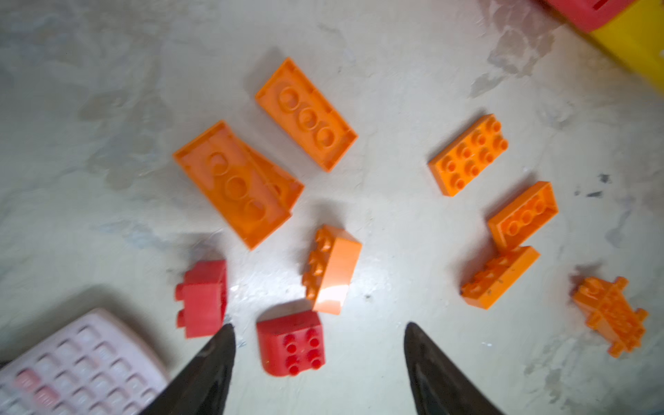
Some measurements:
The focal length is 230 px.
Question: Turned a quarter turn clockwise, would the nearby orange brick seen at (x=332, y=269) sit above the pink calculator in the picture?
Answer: No.

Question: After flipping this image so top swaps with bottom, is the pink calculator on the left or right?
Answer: Left.

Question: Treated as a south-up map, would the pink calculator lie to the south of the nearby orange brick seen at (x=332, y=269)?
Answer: No.

